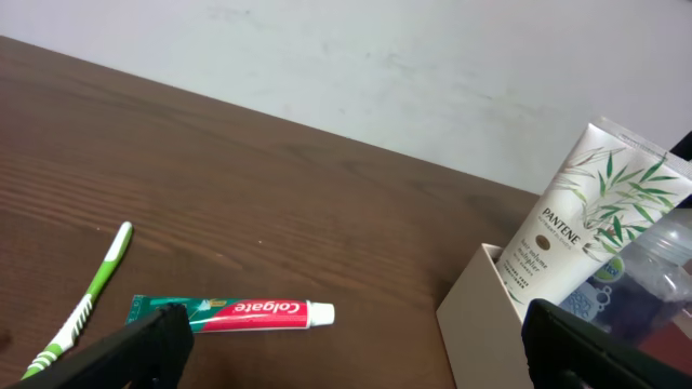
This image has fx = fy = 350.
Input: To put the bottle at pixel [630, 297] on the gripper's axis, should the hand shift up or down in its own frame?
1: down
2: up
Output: 1
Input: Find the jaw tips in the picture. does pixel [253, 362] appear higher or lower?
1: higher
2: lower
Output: 2
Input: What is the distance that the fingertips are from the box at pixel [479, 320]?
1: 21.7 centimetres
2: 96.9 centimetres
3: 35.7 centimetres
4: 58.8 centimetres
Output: 1
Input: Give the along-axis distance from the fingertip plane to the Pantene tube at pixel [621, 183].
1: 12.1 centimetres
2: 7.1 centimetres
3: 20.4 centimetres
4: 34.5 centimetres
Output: 1
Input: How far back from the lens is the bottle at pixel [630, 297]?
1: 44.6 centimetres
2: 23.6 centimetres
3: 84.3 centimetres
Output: 2
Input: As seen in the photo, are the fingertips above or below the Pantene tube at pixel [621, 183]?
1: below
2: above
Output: 1
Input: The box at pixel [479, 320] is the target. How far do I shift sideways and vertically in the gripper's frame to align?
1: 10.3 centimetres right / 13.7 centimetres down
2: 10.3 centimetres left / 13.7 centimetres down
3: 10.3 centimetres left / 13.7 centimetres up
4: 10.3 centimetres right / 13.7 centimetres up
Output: 1
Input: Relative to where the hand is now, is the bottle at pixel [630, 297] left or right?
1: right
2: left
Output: 1
